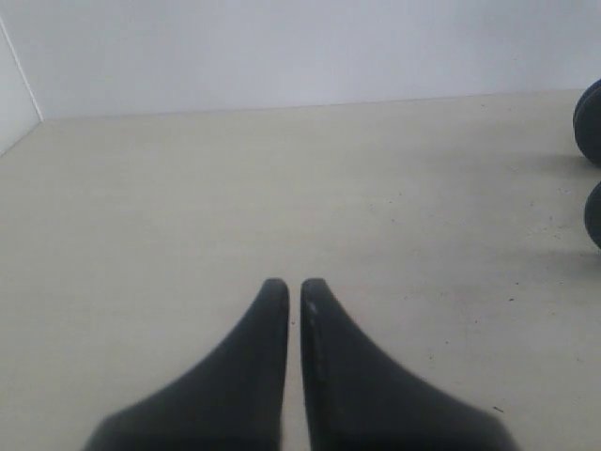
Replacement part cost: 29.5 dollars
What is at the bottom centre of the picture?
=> It is a pair of dark gripper fingers.
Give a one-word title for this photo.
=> Tabletop
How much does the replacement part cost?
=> The replacement part costs 29.5 dollars.
Tell me how far into the scene the black discs at (592, 123) sits, measured from the camera. (in mm) No need to be exact.
=> 439 millimetres
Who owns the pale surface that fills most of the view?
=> The photo can't tell us who owns it.
Between the point at (369, 134) and the point at (362, 182), which is further from where the shot was taken?
=> The point at (369, 134)
What's the camera depth reading for the point at (397, 163) in mm? No need to be exact.
=> 510 millimetres
How far is the point at (423, 234) from me, looking through this camera in mm? No need to be exact.
=> 404 millimetres
